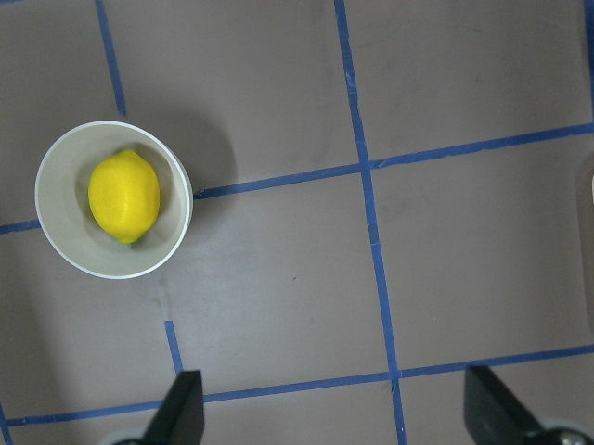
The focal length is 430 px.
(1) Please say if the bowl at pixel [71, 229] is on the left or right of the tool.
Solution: left
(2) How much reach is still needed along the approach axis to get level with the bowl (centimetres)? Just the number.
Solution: 28.1
